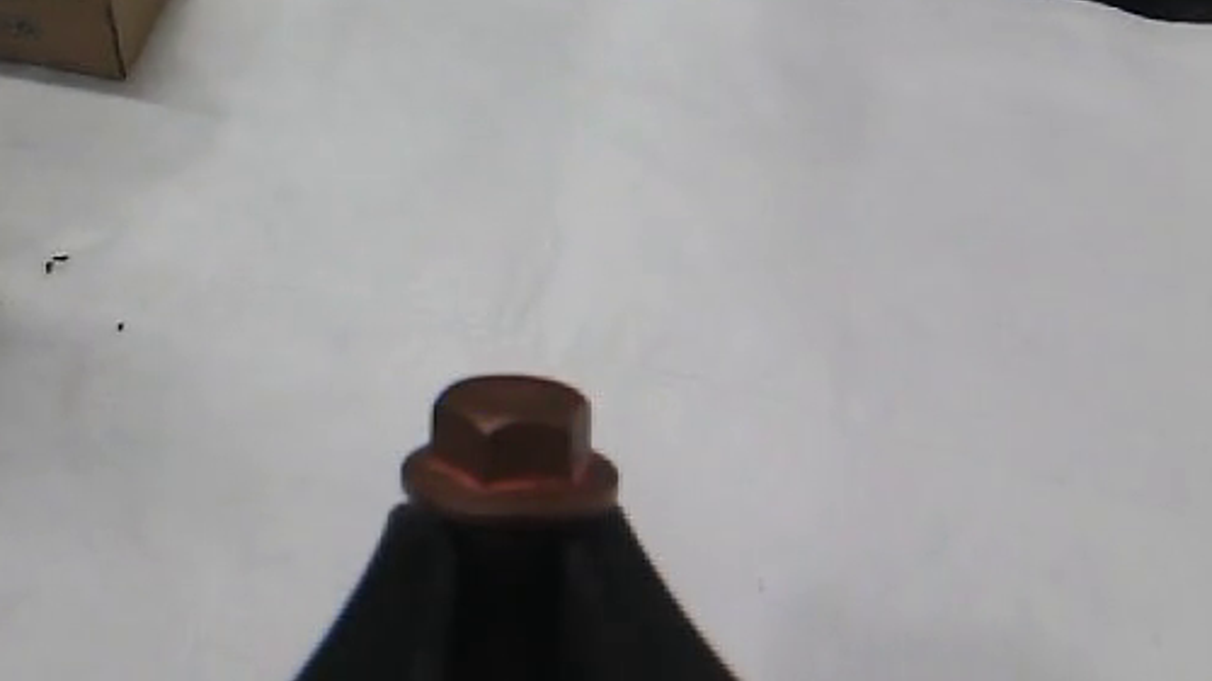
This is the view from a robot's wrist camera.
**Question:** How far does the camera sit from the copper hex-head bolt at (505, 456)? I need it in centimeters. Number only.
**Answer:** 10.3

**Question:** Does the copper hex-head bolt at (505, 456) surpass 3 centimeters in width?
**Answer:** no

